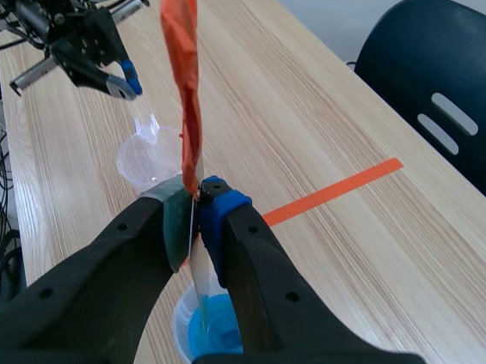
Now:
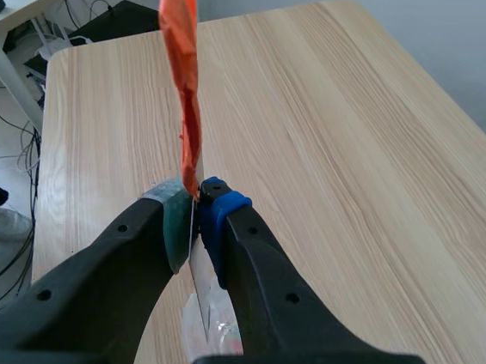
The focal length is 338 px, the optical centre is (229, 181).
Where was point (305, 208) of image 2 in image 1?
[206, 111]
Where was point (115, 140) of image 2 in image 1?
[62, 88]
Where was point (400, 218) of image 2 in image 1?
[271, 108]
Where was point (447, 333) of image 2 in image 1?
[298, 166]
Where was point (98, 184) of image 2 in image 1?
[53, 118]
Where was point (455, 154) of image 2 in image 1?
[310, 65]
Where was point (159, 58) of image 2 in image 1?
hidden
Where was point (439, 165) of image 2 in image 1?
[299, 73]
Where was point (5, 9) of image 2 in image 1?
out of view
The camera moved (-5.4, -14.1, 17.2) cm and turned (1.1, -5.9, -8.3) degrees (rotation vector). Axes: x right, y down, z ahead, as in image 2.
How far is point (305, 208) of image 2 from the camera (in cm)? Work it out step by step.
In image 1: (206, 111)
Lens distortion: small
With the camera's turn undone = (206, 111) rotated by (-1.1, 5.9, 8.3) degrees = (251, 118)
Disparity in y = 118 - 208 = -90 px
Pixels from centre = 118 - 181 = -63 px
Depth = (focal length * move down - pixels from centre * move ahead) / disparity = (338 * (-14.1) - (-63) * 17.2) / (-90) = (-4765.8 - (-1083.6)) / (-90) = -3682.2 / (-90) = 40.9 cm
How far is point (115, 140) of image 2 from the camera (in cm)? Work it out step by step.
In image 1: (62, 88)
Lens distortion: small
With the camera's turn undone = (62, 88) rotated by (-1.1, 5.9, 8.3) degrees = (118, 79)
Disparity in y = 79 - 140 = -61 px
Pixels from centre = 79 - 181 = -102 px
Depth = (focal length * move down - pixels from centre * move ahead) / disparity = (338 * (-14.1) - (-102) * 17.2) / (-61) = (-4765.8 - (-1754.4)) / (-61) = -3011.4 / (-61) = 49.4 cm
